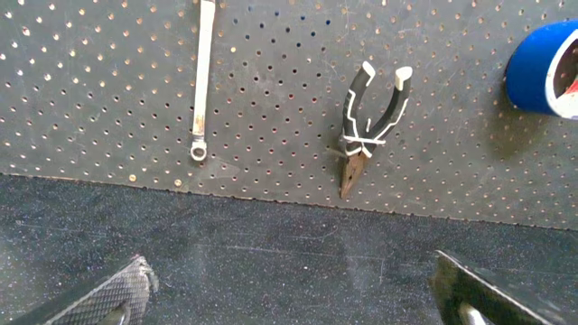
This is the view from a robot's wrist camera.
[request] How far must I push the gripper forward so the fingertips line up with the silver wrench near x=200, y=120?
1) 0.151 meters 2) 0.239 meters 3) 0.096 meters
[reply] 2)
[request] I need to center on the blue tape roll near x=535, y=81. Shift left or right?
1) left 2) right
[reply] 2)
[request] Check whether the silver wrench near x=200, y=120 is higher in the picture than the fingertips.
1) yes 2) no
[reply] 1)
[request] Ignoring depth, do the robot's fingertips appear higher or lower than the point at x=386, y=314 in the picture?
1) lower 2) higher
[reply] 2)
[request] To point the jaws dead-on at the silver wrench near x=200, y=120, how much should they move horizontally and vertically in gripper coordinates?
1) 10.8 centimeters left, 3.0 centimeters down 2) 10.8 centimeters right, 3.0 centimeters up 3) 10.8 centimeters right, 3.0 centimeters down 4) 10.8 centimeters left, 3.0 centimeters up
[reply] 1)
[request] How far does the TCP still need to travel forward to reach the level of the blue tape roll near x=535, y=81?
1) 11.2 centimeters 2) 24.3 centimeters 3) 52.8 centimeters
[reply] 2)
